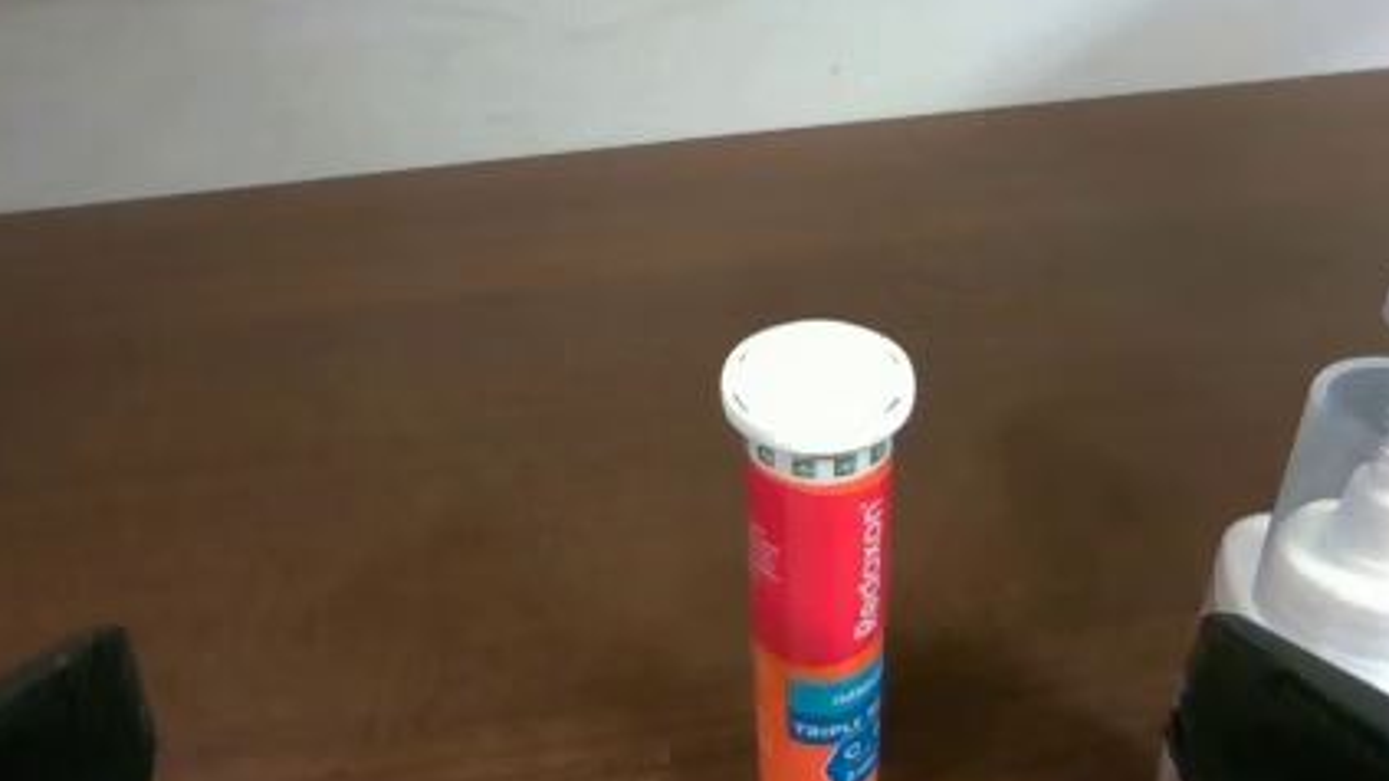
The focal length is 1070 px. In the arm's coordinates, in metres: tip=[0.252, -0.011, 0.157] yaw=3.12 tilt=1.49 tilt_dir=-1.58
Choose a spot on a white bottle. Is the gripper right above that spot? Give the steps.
White bottle: pixel (1338, 572)
Going straight down, the gripper lands: below the picture
Offset right in the picture ≈ 0.113 m
Offset up in the picture ≈ 0.072 m
Picture right, in the arm's axes = (cos(yaw), sin(yaw)) = (cos(3.12), sin(3.12)) = (-1.000, 0.022)
Picture up, in the arm's axes = (-sin(yaw), cos(yaw)) = (-0.022, -1.000)
Move = offset right × picture right + offset up × picture up = 0.113 × (-1.000, 0.022) + 0.072 × (-0.022, -1.000) = (-0.115, -0.070) m
New position = tip + move = (0.252, -0.011) + (-0.115, -0.070) = (0.137, -0.081) m
Length of the move = √((-0.115)² + (-0.070)²) = 0.135 m
Lined up (within 0.02 m)? 0.135 ≥ 0.02, so no
